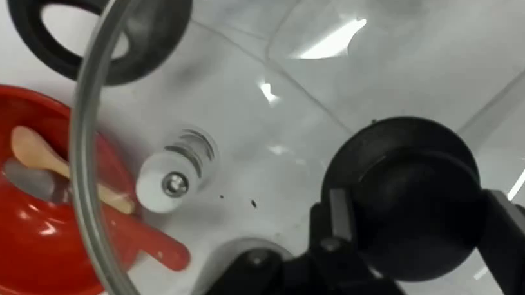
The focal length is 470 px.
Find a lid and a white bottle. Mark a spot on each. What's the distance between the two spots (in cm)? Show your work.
Lid: pixel (353, 31), depth ≈ 31.4 cm
White bottle: pixel (179, 168), depth ≈ 31.0 cm
Gap in the image plane ≈ 14.6 cm
Depth gap = 31.4 - 31.0 = 0.4 cm
Total distance = sqrt(gap in the image plane^2 + depth gap^2) = sqrt(14.6^2 + 0.4^2) = 14.6 cm
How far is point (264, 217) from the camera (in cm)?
37.5
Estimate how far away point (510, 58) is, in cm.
31.4
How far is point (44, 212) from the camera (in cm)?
38.2
